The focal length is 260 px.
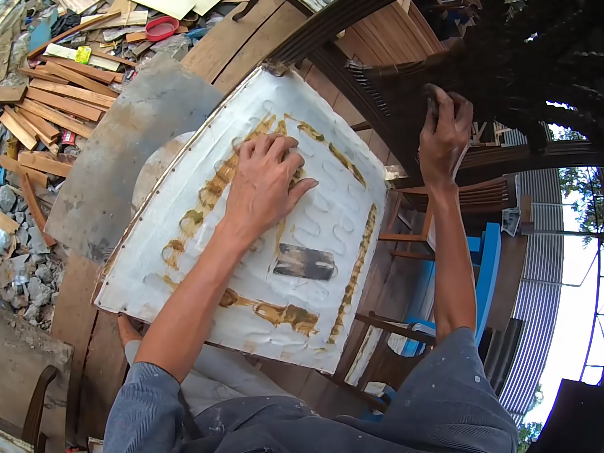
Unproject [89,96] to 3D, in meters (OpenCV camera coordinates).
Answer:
(-0.976, -0.619, 0.784)

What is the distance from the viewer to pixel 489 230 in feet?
7.302

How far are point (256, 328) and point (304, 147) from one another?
0.299 m

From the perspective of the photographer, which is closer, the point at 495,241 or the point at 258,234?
the point at 258,234

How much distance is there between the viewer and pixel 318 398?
1689 mm

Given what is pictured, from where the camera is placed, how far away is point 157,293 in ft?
0.924

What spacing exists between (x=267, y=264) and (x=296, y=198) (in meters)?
0.105

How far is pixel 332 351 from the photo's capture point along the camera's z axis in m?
0.490

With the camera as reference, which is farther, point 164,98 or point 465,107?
point 164,98

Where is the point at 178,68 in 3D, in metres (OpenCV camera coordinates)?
(-0.372, -0.496, 0.629)

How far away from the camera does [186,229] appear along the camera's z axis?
0.303m

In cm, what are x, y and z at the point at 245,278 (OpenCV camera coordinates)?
(-8.0, 7.5, 35.9)

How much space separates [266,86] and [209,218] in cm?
23.5

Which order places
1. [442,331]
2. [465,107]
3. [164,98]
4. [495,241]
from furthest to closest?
[495,241] > [164,98] > [442,331] > [465,107]

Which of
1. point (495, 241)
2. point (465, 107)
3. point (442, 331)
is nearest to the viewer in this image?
point (465, 107)

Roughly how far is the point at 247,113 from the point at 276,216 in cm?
16.3

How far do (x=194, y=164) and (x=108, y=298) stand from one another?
0.210m

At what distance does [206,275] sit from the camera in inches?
11.31

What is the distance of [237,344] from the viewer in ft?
1.187

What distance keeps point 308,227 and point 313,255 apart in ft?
0.154

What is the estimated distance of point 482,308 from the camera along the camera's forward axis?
6.380 feet

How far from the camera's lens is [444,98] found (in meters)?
0.267
